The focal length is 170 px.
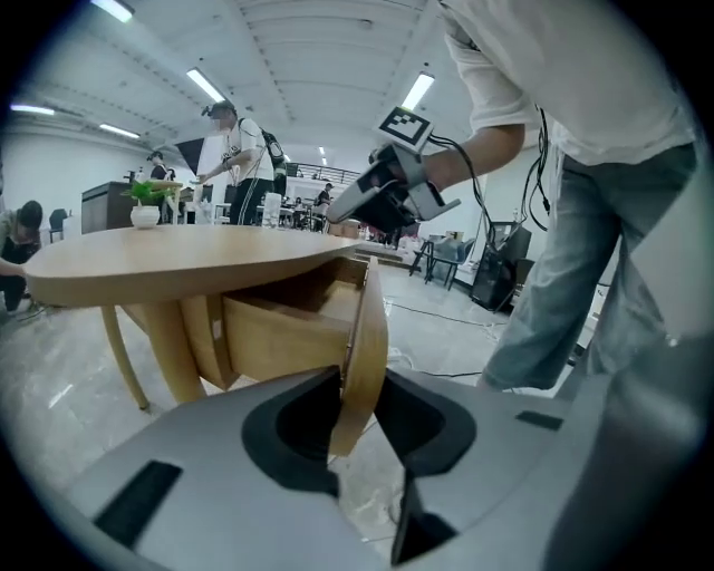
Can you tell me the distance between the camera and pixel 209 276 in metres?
0.077

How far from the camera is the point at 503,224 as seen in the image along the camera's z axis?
5.381 ft

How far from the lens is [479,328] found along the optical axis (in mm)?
1253

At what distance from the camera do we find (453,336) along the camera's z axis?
3.474 ft

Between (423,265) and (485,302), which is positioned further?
(423,265)

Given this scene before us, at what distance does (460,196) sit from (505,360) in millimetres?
4253

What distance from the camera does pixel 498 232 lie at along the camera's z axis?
1.733 m

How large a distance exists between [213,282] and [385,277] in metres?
2.321

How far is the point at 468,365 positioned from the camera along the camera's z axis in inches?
30.26

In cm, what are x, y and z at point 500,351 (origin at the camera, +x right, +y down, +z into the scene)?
(37.8, 17.8, 34.6)

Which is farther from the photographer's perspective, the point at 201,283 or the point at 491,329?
the point at 491,329

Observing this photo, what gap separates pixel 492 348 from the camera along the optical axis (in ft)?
3.179

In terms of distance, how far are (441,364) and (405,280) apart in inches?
69.58

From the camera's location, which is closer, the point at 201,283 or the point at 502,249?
the point at 201,283

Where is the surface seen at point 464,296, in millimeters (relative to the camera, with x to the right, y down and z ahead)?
(1628, 180, 2277)

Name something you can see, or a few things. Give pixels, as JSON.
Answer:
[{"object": "table leg", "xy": [123, 356]}, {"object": "drawer box", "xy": [283, 336]}]

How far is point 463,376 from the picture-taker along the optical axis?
680mm

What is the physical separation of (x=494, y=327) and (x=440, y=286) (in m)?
1.316
